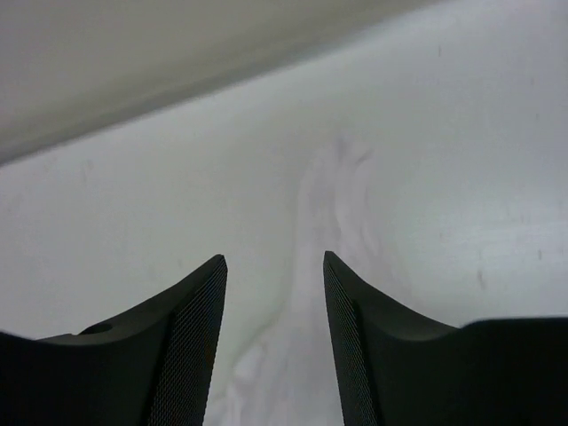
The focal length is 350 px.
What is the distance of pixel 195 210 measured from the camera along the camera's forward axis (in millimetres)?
397

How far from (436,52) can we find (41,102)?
48.7 cm

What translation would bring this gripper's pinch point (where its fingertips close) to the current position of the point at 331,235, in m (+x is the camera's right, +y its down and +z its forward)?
(0.048, -0.001, 0.179)

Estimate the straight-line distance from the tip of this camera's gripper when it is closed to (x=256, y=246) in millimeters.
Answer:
211

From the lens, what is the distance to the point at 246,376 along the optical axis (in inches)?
13.31

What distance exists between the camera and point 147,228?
421 mm

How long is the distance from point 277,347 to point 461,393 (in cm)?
31.1

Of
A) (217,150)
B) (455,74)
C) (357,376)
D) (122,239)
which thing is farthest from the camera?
(122,239)

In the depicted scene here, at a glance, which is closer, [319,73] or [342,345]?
[342,345]

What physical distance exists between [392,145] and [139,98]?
0.34 m

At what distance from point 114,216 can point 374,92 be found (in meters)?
0.35

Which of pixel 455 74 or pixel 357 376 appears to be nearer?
pixel 357 376

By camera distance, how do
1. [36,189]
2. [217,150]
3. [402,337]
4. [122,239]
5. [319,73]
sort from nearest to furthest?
[402,337] → [319,73] → [217,150] → [122,239] → [36,189]

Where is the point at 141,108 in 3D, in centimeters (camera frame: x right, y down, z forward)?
(-19.2, -14.3, 46.2)

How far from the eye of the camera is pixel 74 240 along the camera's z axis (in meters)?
0.47

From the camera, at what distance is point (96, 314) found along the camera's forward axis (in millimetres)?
432

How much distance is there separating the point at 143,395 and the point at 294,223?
0.28 m

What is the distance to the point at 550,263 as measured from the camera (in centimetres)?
25.7

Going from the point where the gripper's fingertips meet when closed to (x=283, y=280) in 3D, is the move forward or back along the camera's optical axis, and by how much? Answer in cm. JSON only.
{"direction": "forward", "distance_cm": 19.0}

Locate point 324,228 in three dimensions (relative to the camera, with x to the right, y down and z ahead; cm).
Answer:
(3.7, 1.2, 33.2)

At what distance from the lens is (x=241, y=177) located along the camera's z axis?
37.9 cm

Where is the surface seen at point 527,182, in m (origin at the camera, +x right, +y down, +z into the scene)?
(0.191, -0.027, 0.272)

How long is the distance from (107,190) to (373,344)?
0.47m

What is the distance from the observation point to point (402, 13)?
33.8cm

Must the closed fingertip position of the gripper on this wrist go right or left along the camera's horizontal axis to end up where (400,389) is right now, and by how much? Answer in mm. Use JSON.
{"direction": "right", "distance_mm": 24}

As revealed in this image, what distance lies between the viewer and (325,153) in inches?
13.58

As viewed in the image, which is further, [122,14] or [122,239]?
[122,239]
